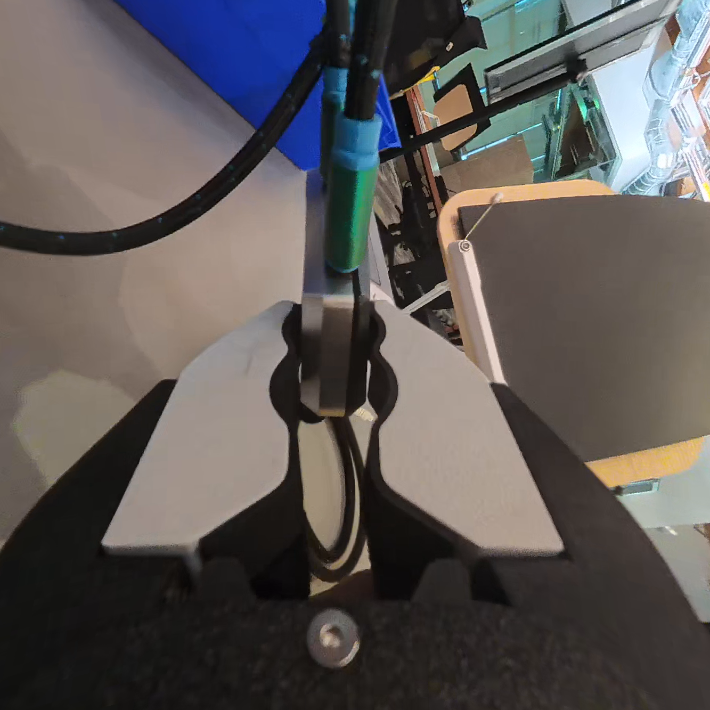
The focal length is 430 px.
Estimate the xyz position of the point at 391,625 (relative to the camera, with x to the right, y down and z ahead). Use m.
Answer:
(0.004, 0.031, 0.052)

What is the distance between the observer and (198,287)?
24.0cm

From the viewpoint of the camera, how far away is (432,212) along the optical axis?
2.629 m

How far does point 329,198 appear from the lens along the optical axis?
9.6 cm

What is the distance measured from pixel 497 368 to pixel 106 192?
361mm

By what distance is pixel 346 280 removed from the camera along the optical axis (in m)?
0.108

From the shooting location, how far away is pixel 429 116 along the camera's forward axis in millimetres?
2747

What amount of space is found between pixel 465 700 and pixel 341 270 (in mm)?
86

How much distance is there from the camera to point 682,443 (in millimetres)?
473

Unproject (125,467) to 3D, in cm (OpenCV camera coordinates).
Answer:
(-4.0, 1.9, 7.3)

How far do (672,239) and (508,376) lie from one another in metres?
0.312

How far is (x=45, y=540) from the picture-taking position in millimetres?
62

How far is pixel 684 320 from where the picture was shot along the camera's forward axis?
1.717ft

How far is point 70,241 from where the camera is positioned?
0.104 metres

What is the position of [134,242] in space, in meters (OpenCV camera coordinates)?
(-0.059, -0.031, 0.110)

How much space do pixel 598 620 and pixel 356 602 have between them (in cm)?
3.1

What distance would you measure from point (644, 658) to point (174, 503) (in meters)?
0.066
